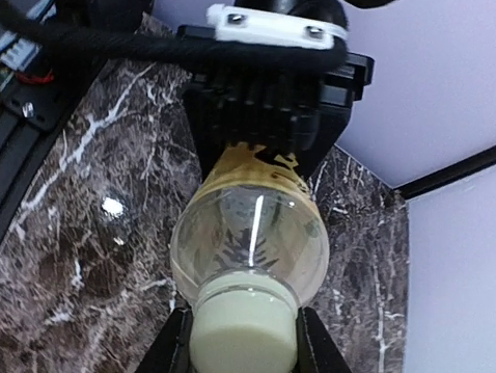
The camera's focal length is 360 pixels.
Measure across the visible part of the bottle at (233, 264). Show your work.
Real size ≈ 5.3 cm
Opposite edges: (171, 243), (316, 292)
Size in the image = sqrt((316 - 171)^2 + (292 - 243)^2) = 153 px
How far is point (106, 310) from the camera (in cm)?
32.1
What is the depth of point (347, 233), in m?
0.596
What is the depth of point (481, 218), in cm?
62.3
